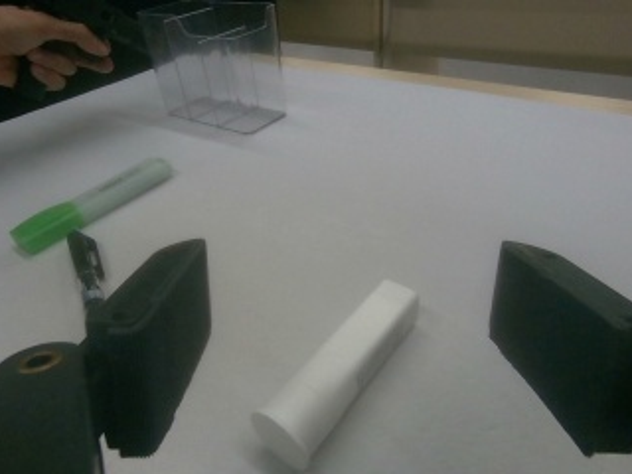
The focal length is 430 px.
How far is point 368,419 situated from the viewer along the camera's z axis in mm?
173

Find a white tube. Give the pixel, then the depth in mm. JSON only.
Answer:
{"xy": [338, 370], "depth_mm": 166}

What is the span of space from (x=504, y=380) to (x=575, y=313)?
12.4 centimetres

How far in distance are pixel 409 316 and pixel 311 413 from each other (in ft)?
0.226

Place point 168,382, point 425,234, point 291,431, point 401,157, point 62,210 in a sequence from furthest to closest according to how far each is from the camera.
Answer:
point 401,157, point 62,210, point 425,234, point 291,431, point 168,382

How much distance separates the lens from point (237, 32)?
38.0 cm

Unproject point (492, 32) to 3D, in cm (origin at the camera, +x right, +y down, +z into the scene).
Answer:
(64.8, -75.1, 157.4)

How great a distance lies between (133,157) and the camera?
38.6cm

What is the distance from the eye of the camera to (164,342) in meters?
0.073

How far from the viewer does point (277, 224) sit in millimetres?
286

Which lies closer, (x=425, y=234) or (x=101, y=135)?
(x=425, y=234)

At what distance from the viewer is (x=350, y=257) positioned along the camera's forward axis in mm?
253

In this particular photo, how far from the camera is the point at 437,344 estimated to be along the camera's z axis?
0.199 metres

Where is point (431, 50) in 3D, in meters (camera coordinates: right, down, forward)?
(0.464, -0.751, 1.725)

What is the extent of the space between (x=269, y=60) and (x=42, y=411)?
392 millimetres

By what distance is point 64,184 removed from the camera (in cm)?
35.4

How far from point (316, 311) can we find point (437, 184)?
5.71 inches

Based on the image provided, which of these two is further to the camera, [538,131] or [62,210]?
[538,131]
